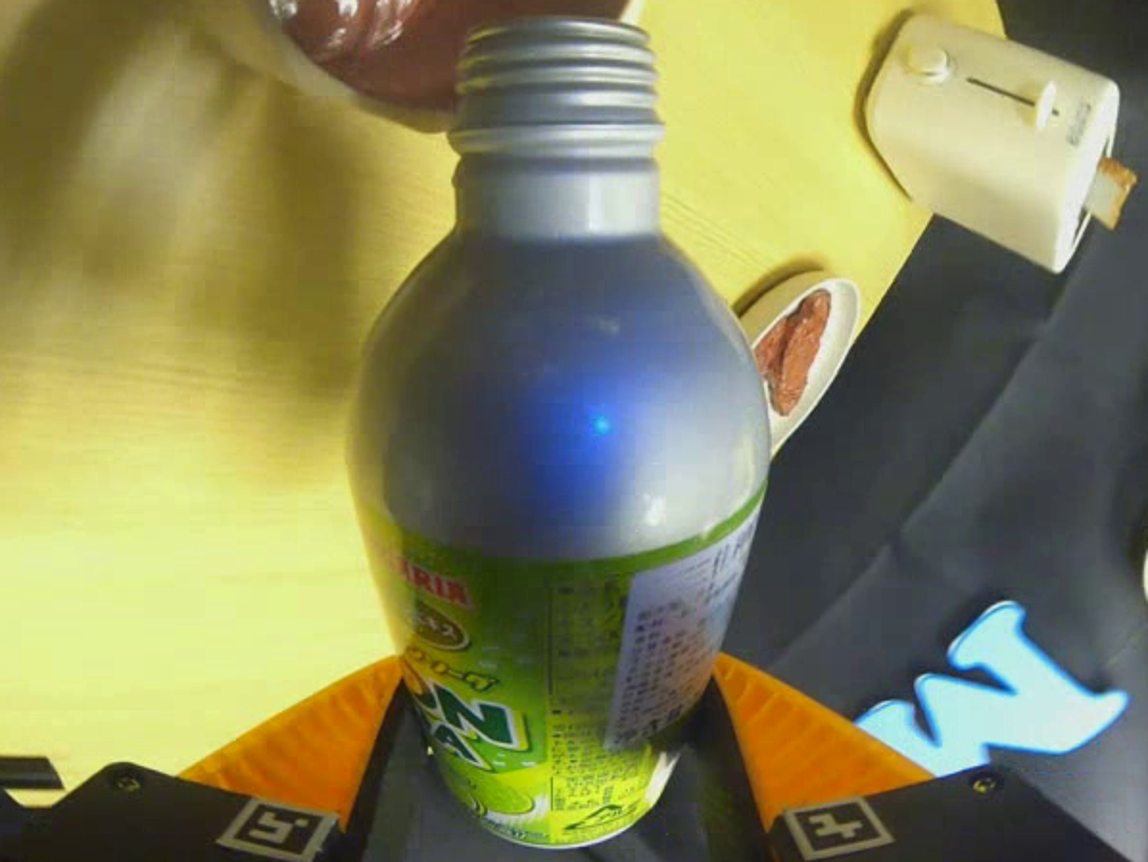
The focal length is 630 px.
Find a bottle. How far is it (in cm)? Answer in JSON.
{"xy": [555, 432], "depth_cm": 7.0}
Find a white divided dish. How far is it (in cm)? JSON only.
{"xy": [778, 304], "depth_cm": 40.9}
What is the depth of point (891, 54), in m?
0.322
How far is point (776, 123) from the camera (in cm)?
32.5
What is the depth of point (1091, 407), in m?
0.510
